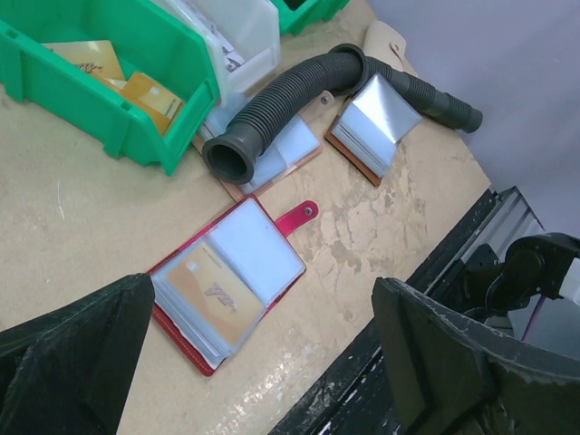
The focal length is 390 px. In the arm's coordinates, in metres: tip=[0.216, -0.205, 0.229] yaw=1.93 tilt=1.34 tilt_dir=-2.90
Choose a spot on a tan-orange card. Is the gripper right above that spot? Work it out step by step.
Tan-orange card: pixel (205, 290)
Going straight down, the gripper lands at: (144, 354)
Offset right in the image: about 0.040 m
Offset up in the image: about 0.055 m
Image right, in the arm's axes = (cos(yaw), sin(yaw)) = (cos(1.93), sin(1.93)) = (-0.352, 0.936)
Image up, in the arm's axes = (-sin(yaw), cos(yaw)) = (-0.936, -0.352)
Move = offset right * image right + offset up * image up = 0.040 * (-0.352, 0.936) + 0.055 * (-0.936, -0.352) = (-0.066, 0.018) m
Target = tip + move = (0.216, -0.205) + (-0.066, 0.018) = (0.150, -0.187) m
Length of the move = sqrt((-0.066)^2 + 0.018^2) = 0.068 m
Lined up (within 0.02 m)? 0.068 >= 0.02, so no
